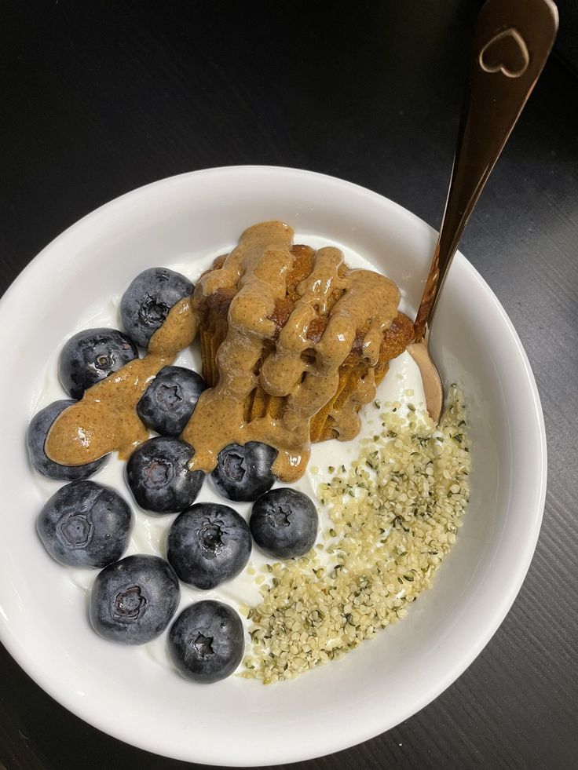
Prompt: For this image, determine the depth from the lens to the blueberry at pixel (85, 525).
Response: Around 0.209m.

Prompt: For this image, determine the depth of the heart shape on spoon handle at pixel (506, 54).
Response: Around 0.182m.

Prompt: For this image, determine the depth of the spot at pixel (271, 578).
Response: Around 0.223m.

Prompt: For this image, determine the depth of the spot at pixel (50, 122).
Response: Around 0.259m.

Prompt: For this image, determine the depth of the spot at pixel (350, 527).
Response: Around 0.223m.

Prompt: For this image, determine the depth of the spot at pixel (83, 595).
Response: Around 0.218m.

